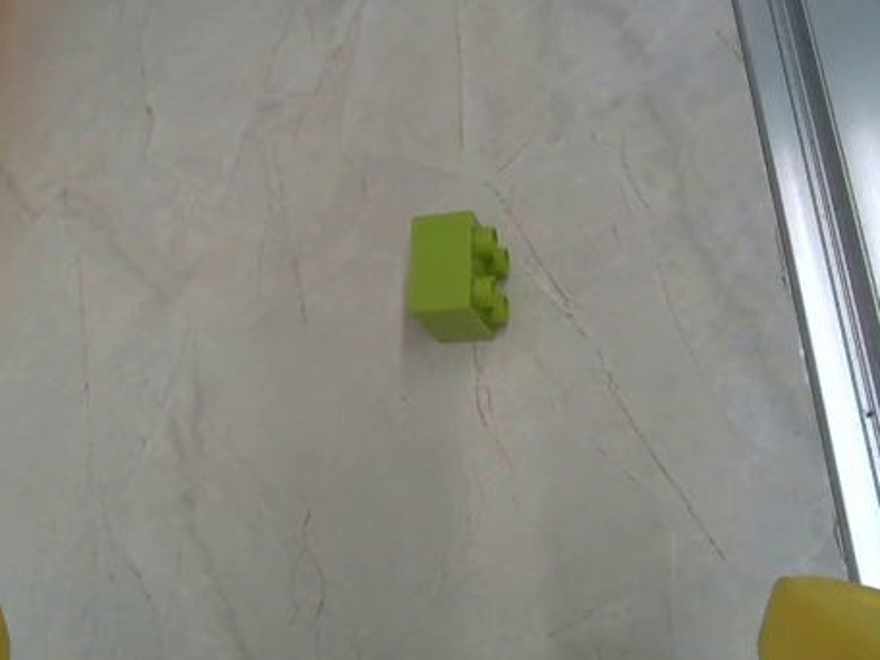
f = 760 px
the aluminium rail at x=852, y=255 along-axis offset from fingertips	13.2 cm
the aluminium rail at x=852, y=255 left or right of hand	right
